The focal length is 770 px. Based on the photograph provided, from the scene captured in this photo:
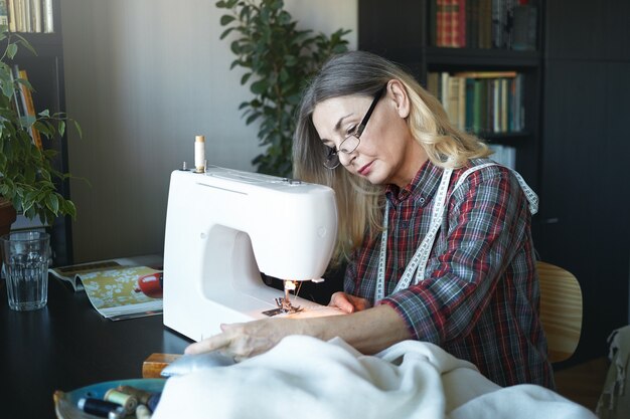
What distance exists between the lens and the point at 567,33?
132 inches

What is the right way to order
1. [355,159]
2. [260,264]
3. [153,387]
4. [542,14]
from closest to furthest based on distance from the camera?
[153,387] → [260,264] → [355,159] → [542,14]

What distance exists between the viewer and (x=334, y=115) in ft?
5.66

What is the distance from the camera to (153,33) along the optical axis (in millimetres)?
2672

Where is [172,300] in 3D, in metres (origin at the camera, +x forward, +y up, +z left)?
(1.63, -0.19, 0.30)

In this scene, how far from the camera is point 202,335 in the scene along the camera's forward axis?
61.1 inches

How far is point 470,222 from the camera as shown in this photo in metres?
1.50

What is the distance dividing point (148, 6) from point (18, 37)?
72cm

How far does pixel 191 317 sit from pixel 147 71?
4.43ft

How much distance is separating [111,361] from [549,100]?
2.49 m

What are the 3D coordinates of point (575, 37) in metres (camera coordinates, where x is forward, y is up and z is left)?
(3.39, 0.75, -1.14)

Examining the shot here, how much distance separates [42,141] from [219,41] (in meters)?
0.86

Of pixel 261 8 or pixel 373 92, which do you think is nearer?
pixel 373 92

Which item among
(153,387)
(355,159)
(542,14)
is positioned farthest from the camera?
(542,14)

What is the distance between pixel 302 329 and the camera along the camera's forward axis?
1251 mm

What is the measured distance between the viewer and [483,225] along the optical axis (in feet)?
4.90

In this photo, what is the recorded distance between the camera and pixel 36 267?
1.78 m

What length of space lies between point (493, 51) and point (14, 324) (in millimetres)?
2256

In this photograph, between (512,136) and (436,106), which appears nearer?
(436,106)

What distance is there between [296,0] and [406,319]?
1970mm

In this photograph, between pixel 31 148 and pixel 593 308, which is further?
pixel 593 308

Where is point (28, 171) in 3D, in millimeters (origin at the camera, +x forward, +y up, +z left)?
(1822, 90, 675)

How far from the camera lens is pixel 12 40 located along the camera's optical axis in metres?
2.07
